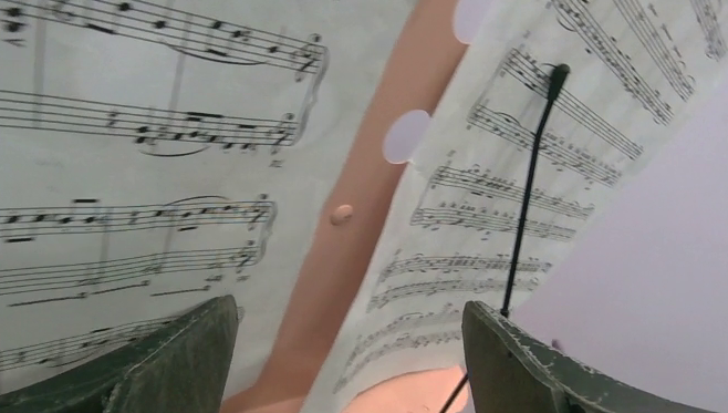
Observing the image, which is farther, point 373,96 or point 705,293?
point 705,293

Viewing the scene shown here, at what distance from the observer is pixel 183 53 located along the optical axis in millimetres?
99

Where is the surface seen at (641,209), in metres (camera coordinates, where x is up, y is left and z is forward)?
(-0.005, -0.404, 0.686)

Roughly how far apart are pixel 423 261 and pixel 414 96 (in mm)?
84

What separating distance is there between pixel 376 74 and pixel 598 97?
12.9 centimetres

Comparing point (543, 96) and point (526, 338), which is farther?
point (543, 96)

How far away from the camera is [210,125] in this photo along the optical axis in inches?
4.63

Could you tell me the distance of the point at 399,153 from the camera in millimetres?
163

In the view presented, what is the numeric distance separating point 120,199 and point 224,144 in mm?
28

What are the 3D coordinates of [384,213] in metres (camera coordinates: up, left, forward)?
(-0.003, -0.008, 0.176)

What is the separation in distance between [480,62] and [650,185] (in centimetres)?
64.1

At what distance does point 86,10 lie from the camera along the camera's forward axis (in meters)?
0.084

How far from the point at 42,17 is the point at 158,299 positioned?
75 mm

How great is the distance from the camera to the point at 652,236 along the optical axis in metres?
0.678

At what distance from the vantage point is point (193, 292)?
14.4cm

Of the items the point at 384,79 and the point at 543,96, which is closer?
the point at 384,79

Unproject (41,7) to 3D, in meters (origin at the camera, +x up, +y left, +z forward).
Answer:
(0.033, 0.053, 0.080)

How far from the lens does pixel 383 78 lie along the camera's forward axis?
0.141 m

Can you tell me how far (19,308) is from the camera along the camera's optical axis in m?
0.105

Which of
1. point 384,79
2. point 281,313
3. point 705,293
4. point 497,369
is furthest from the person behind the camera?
point 705,293

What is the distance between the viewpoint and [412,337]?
0.248m

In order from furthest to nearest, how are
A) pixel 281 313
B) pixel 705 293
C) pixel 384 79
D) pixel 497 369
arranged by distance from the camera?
pixel 705 293
pixel 281 313
pixel 384 79
pixel 497 369

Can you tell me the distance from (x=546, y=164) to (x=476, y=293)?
8.6cm
